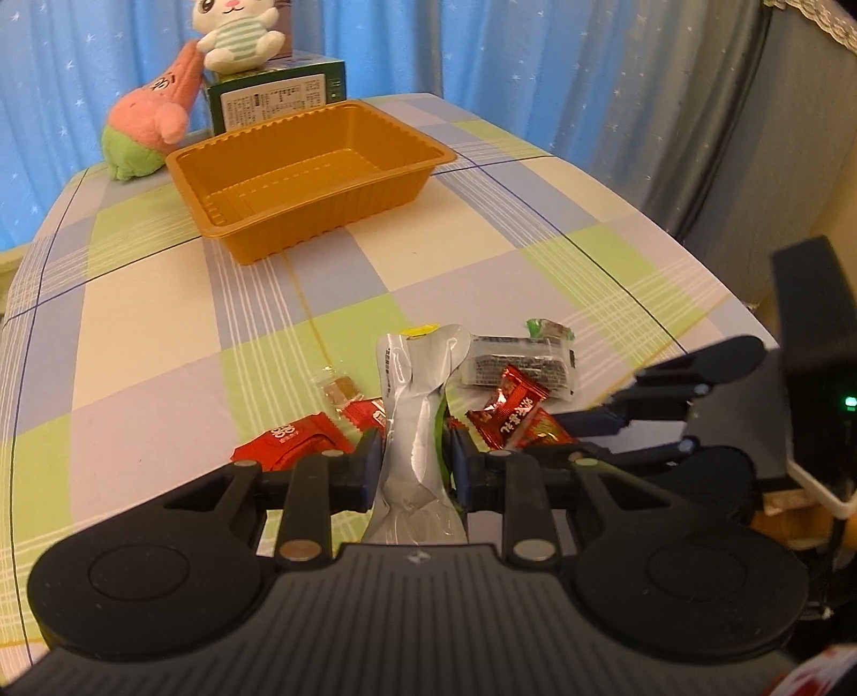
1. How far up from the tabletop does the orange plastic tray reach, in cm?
6.5 cm
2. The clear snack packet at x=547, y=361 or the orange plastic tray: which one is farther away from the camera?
the orange plastic tray
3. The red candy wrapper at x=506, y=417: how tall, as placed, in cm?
2.1 cm
